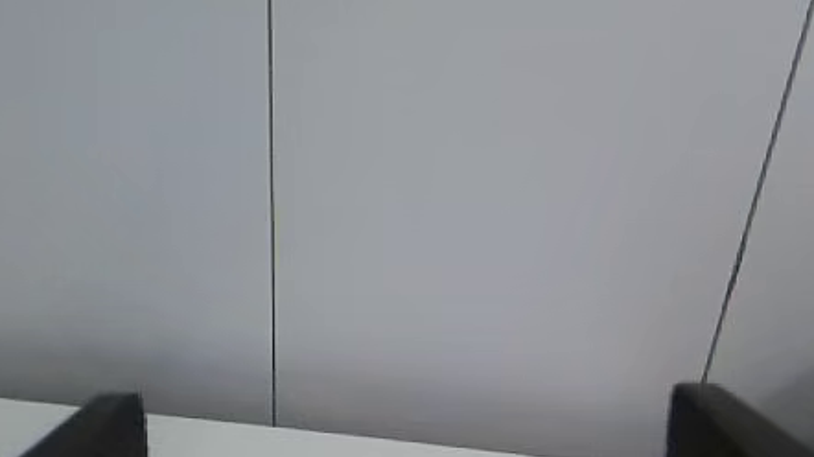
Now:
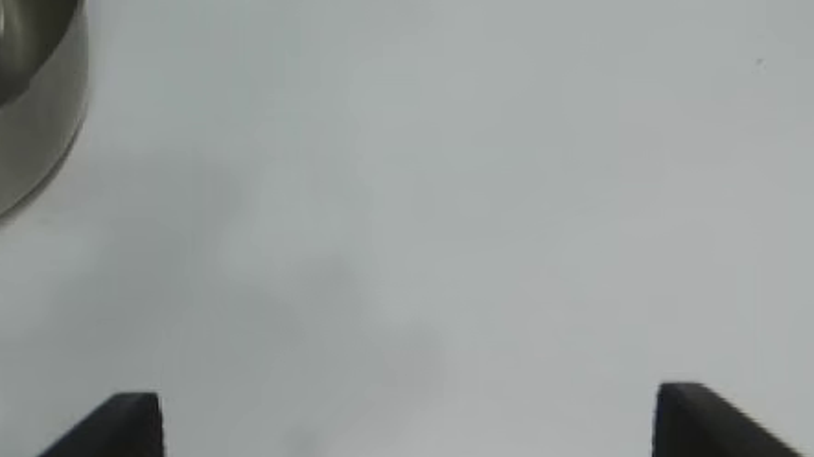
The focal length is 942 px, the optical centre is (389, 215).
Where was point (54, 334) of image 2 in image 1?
out of view
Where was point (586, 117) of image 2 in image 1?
out of view
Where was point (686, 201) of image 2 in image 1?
out of view
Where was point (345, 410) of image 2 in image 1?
out of view
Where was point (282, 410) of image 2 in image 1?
out of view
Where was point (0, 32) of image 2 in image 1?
out of view
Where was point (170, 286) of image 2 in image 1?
out of view
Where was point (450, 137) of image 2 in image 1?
out of view
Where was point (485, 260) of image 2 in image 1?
out of view
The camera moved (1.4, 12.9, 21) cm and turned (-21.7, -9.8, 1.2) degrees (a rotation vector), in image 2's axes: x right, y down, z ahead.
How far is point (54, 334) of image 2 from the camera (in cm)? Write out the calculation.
Match in image 1: out of view, so can't triangulate
Depth ~ 37.1 cm
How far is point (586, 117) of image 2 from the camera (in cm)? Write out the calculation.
Match in image 1: out of view, so can't triangulate
Depth ~ 45.9 cm
